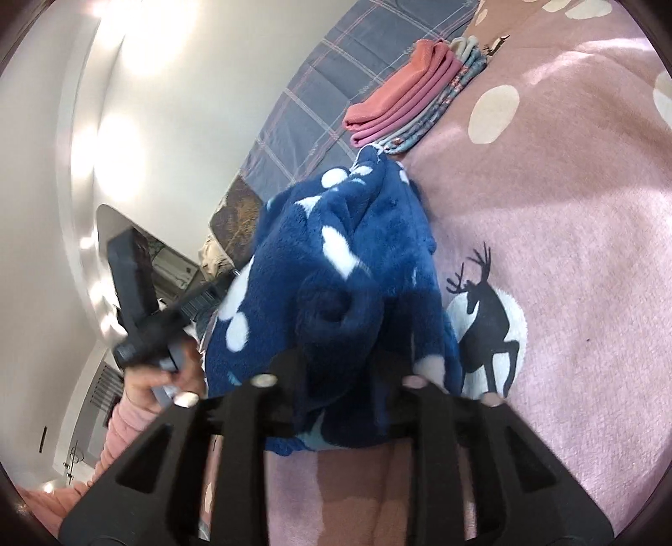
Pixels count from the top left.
How far is the surface at column 528, row 306 from me, looking through this camera?
[A] 0.097 m
[B] 0.046 m
Answer: A
i need the depth for the surface at column 180, row 103
[A] 0.529 m
[B] 0.768 m
[C] 0.364 m
[D] 1.115 m
Answer: D
Please give distance of the surface at column 160, row 89 from the surface at column 528, row 306.
[A] 1.909 m
[B] 3.110 m
[C] 1.171 m
Answer: A
How far away does the surface at column 471, row 320 sit from the point where this was shot?
[A] 0.194 m
[B] 0.124 m
Answer: B
Which of these is closer to the viewer: the surface at column 194, row 385 or the surface at column 160, row 89?
[A] the surface at column 160, row 89
[B] the surface at column 194, row 385
Answer: B
